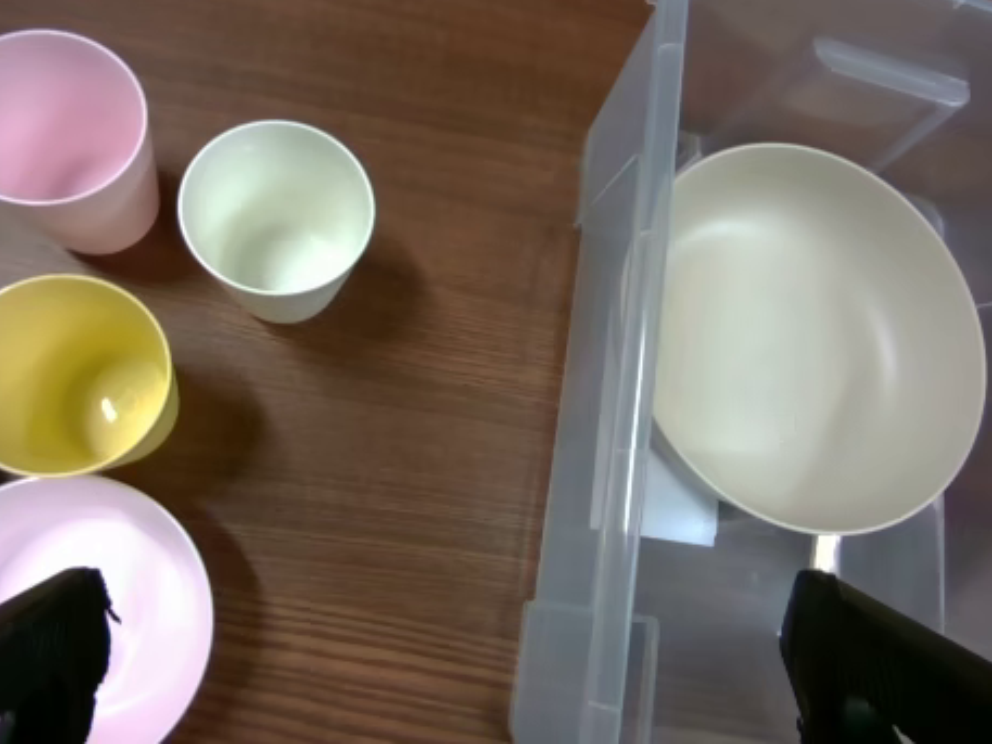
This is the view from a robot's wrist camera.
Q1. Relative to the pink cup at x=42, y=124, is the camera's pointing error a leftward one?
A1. No.

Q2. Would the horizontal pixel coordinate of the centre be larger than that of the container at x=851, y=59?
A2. No.

